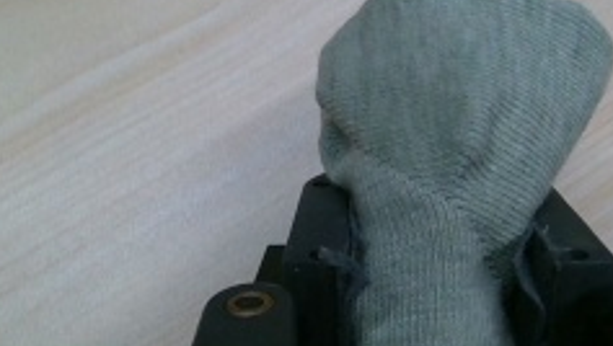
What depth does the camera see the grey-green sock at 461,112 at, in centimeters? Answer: 9 cm
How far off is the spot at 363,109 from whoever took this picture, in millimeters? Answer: 96 mm
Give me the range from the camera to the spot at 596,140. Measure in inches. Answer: 5 in
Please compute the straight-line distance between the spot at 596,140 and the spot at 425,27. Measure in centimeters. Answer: 7 cm
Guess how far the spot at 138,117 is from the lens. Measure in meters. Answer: 0.14 m
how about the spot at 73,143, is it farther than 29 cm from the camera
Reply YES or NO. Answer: NO
